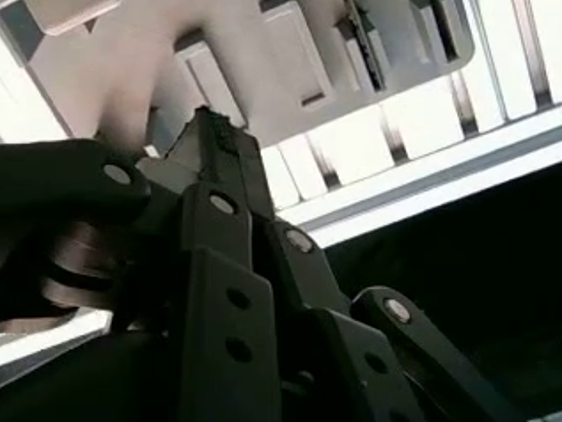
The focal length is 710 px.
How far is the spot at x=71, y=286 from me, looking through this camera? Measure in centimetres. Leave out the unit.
11.2
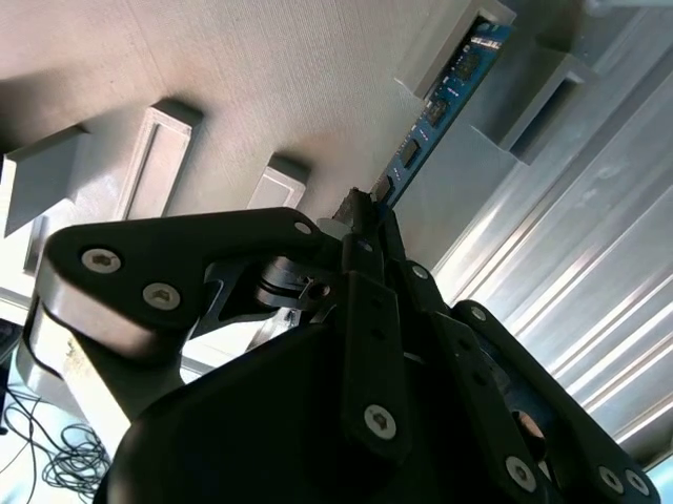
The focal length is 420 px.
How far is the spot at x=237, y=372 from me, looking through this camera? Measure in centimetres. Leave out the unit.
7.1
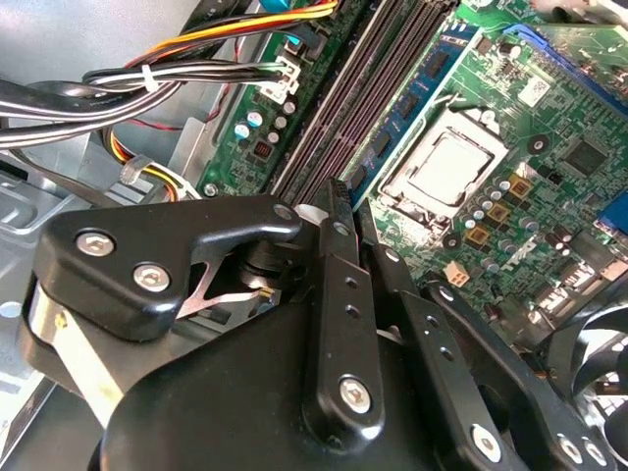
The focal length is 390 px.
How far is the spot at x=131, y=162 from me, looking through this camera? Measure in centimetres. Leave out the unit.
19.5
